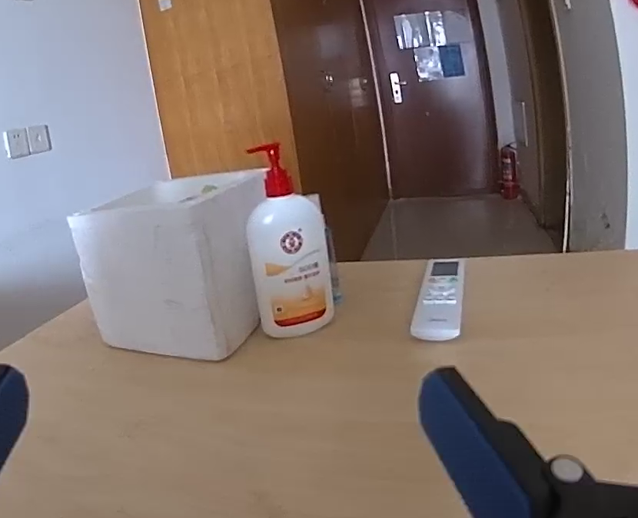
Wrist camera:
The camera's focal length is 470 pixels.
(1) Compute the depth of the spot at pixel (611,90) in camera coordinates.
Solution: 143.1 centimetres, roughly.
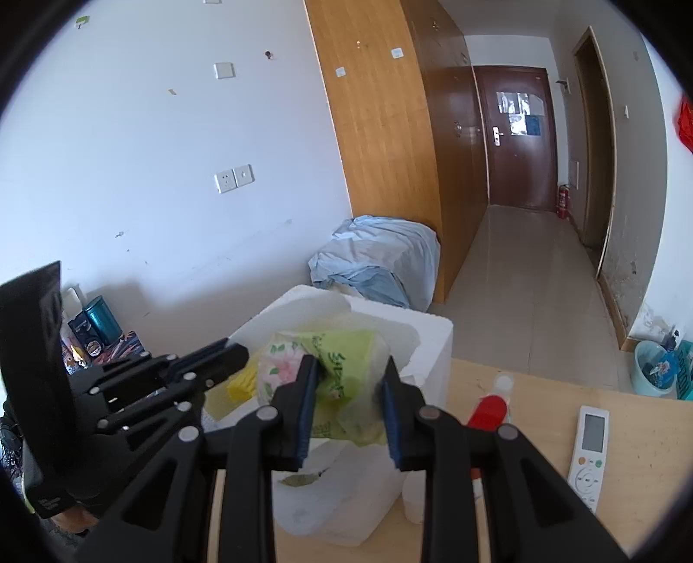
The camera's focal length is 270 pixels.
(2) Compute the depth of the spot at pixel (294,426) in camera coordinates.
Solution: 7.4 centimetres, roughly.
